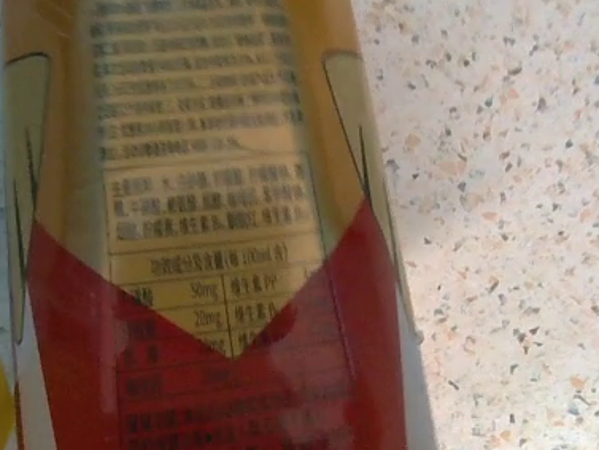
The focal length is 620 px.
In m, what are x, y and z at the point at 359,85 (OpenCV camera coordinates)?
(0.010, -0.022, 0.097)

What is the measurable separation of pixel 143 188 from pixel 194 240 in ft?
0.033

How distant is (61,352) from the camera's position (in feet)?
0.276

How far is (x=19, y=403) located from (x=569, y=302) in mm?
134

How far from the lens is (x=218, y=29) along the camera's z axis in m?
0.089

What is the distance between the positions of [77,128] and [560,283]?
130mm

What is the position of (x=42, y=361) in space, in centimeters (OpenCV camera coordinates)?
(-3.5, 1.8, 8.5)

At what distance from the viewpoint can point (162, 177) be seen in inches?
3.39

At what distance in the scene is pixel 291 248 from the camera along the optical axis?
0.089 m

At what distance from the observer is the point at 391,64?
0.161 meters

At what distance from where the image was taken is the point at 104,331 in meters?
0.083

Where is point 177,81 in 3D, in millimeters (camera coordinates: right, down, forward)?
(-18, -21, 88)

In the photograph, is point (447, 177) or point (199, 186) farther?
point (447, 177)

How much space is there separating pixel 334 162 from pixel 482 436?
0.098m

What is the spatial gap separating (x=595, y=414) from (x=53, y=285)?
0.461 ft

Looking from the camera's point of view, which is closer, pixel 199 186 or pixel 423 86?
pixel 199 186

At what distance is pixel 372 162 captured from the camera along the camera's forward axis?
99mm

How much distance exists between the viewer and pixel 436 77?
0.534ft

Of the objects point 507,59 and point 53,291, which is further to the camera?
point 507,59

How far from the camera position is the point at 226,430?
84mm

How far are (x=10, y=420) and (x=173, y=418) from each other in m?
0.033
